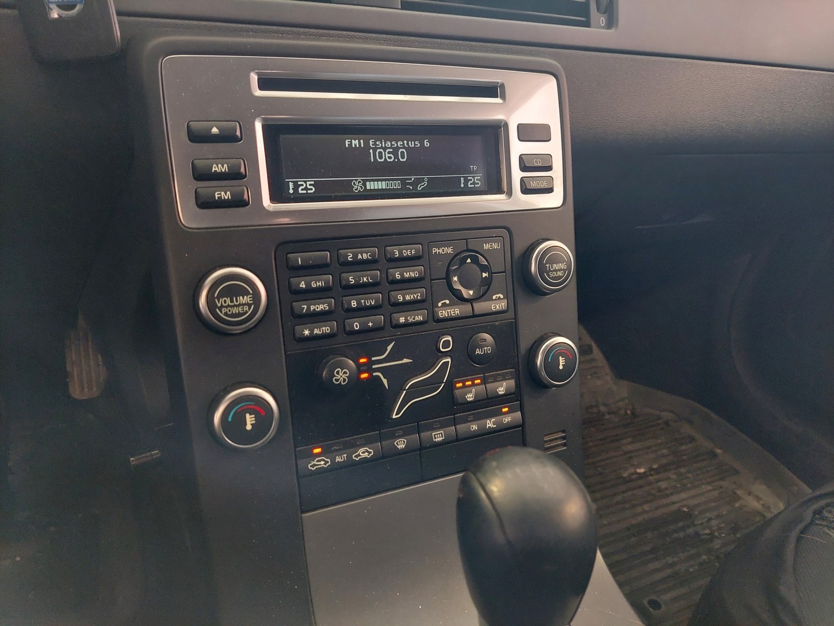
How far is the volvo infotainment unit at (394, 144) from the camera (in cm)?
31.3
